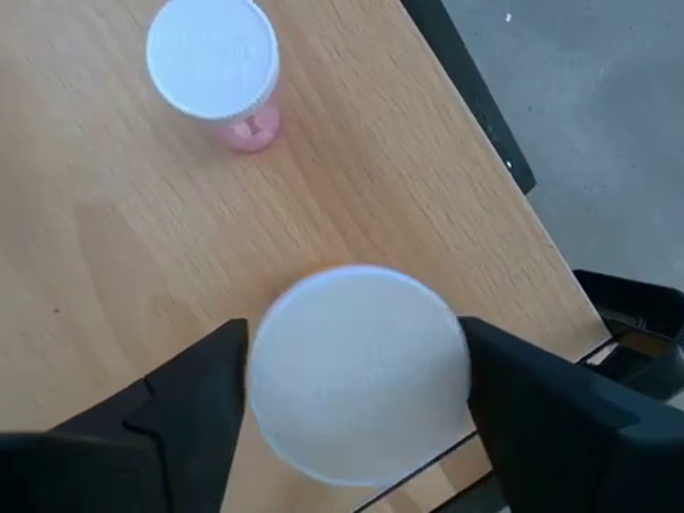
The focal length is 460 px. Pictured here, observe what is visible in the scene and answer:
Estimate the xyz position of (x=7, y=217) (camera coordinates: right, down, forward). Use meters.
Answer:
(-0.111, -0.013, 0.146)

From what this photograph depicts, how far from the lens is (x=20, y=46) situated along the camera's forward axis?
14.2cm

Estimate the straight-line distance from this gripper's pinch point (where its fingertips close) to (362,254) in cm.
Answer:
5.3

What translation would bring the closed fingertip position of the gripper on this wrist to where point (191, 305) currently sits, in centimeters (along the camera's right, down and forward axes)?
(-5.5, -0.2, 4.5)

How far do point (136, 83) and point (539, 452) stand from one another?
0.150m

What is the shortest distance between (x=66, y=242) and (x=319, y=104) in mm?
96

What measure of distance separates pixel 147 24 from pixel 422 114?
9.5cm

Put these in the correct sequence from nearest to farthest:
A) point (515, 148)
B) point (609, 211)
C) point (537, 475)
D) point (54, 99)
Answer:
point (537, 475) → point (54, 99) → point (515, 148) → point (609, 211)

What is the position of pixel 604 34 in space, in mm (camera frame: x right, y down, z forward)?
(639, -540, 1154)

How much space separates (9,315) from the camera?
5.87 inches

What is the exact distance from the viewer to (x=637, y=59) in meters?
1.166

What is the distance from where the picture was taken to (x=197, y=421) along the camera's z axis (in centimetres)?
7.0

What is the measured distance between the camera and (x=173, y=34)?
89mm

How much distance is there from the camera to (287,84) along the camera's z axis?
0.497 feet

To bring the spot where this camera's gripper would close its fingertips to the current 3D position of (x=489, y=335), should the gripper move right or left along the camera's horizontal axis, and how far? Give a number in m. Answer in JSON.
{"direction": "right", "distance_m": 0.026}

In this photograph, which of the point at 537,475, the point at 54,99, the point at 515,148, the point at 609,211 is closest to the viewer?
the point at 537,475

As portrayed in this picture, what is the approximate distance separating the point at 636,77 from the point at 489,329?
1352 millimetres

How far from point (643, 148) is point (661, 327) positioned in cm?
109.8

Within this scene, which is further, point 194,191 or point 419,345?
point 194,191

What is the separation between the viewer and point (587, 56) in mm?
1154

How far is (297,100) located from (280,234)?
45 millimetres

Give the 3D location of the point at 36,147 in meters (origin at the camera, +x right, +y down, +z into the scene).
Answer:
(-0.100, -0.036, 0.145)

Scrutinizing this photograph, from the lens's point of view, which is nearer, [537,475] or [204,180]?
[537,475]

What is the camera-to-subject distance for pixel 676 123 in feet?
3.898

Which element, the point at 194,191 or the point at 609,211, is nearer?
the point at 194,191

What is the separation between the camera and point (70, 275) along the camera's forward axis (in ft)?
0.491

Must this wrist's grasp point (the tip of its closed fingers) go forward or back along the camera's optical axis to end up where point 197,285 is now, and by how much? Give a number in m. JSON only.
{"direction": "forward", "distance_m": 0.044}
